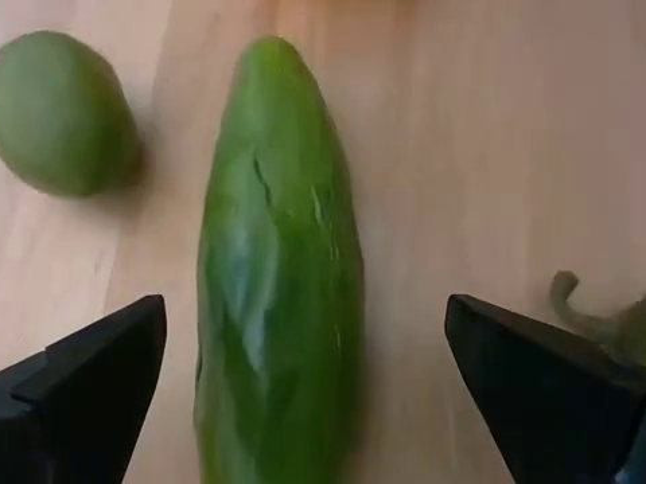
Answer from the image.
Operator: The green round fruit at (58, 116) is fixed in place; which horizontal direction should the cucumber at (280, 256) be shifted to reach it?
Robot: Left.
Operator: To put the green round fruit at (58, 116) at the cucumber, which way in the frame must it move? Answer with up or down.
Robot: Down.
